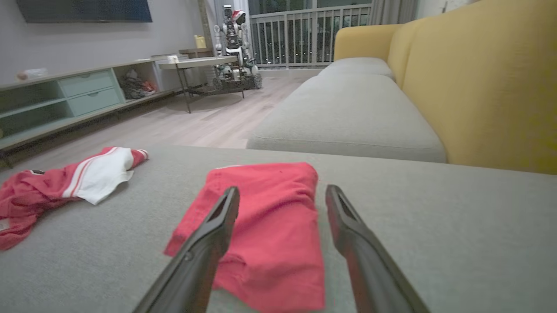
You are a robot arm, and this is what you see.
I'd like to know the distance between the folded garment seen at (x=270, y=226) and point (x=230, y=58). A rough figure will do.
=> 228 cm
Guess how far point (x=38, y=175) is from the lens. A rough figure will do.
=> 33 cm
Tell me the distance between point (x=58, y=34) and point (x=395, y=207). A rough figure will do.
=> 266 cm
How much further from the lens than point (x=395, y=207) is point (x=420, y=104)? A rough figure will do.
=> 58 cm
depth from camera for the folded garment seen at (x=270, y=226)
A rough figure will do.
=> 20 cm
